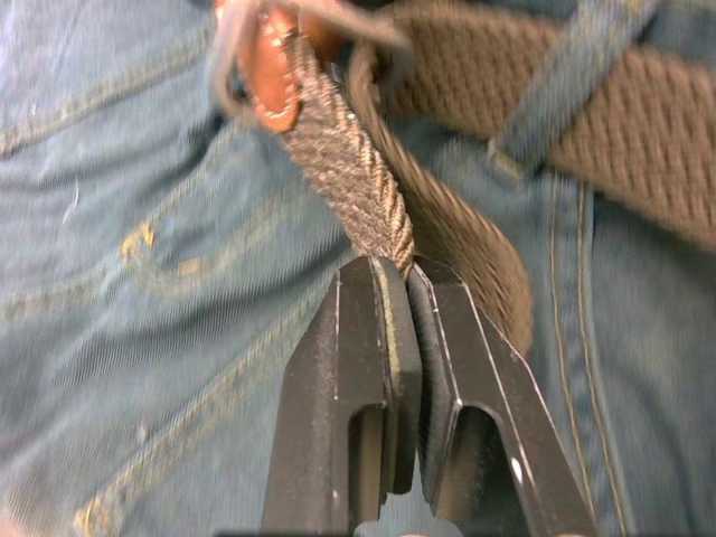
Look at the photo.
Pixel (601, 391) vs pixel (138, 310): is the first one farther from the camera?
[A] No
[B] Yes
A
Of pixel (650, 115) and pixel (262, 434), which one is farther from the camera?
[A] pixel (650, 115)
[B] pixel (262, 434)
B
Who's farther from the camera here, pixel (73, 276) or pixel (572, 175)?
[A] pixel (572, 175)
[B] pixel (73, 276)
B
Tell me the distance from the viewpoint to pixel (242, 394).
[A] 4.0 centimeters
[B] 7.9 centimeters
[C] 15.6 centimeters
C
